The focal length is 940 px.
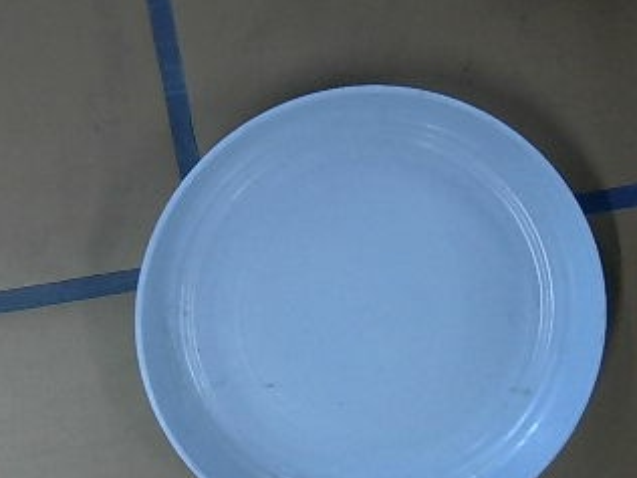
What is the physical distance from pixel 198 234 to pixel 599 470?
21.7 centimetres

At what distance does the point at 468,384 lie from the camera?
42.3 centimetres

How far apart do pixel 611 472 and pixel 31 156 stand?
0.991 feet

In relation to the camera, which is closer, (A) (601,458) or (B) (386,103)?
(B) (386,103)

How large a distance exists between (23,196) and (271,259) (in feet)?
0.369

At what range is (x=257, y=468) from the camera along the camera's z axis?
1.380ft

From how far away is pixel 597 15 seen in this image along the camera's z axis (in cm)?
40.9

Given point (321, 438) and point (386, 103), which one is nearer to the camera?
point (386, 103)

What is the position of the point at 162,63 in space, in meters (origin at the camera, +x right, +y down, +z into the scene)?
(-0.067, -0.075, 0.408)

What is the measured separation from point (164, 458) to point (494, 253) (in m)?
0.179

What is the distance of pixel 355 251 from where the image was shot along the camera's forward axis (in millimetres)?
415

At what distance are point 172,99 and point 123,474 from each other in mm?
174

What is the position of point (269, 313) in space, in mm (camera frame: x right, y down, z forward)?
(-22, 33, 417)

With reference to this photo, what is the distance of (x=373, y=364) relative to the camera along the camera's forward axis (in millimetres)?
422

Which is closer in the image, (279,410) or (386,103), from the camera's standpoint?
(386,103)

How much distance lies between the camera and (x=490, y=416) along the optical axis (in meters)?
0.423

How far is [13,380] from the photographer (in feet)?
1.389

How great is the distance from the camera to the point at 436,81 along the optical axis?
0.412 metres

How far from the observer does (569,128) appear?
1.362 feet

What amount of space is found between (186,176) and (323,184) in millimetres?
61

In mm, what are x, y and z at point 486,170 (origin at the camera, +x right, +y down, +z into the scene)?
(72, -29, 403)
